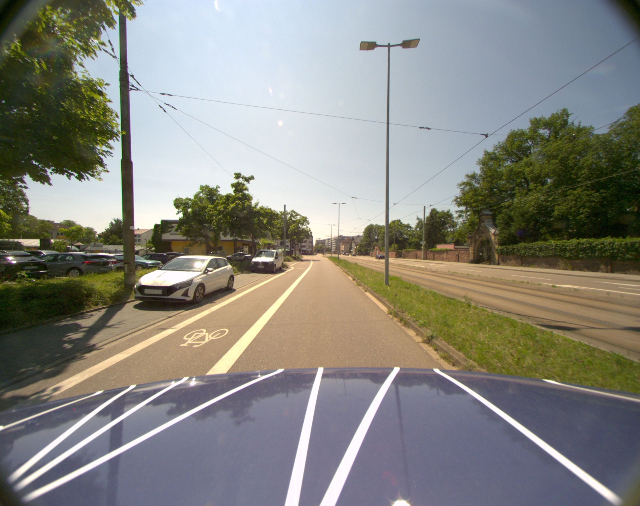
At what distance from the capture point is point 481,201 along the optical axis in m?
28.0

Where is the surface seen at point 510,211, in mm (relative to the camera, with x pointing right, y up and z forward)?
(20698, 4802, 24570)

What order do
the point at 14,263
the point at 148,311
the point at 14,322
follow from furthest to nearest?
the point at 14,263 > the point at 148,311 > the point at 14,322

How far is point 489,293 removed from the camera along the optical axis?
913cm

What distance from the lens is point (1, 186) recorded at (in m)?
5.01

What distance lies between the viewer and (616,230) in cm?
3138

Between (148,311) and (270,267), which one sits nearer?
(148,311)

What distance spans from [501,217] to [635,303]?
23454mm

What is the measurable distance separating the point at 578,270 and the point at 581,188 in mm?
7539

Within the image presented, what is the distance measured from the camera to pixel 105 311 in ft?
20.1

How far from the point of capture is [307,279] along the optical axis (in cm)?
1417

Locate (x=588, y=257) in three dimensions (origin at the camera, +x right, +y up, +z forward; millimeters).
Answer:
(20131, -162, 16938)

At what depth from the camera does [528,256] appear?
72.5 ft

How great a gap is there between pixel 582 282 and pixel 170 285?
64.1 ft

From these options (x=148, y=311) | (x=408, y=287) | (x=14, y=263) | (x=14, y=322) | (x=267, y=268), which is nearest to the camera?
(x=14, y=322)

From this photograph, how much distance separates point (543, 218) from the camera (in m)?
21.4

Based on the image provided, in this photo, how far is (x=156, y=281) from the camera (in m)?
6.68

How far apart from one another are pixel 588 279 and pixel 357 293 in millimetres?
15389

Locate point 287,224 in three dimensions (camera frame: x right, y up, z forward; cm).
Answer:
(-781, 712, 5165)

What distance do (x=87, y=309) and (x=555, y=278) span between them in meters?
22.4

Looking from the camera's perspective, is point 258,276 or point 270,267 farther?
point 270,267

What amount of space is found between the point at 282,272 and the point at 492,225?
2568 cm

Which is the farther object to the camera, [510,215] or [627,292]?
[510,215]
